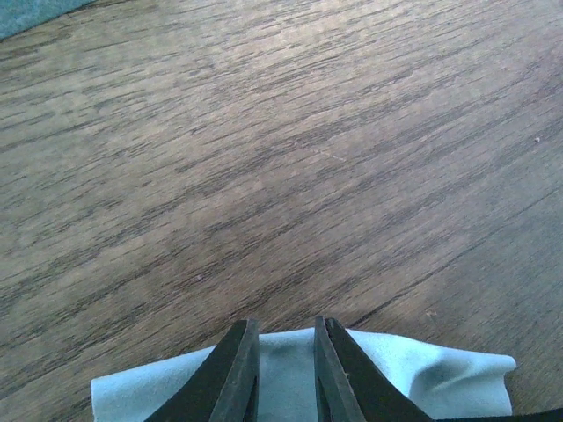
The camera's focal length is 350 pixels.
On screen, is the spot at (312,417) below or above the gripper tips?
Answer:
below
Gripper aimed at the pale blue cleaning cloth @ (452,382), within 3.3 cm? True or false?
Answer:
false
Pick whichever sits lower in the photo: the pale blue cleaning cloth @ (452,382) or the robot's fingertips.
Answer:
the pale blue cleaning cloth @ (452,382)
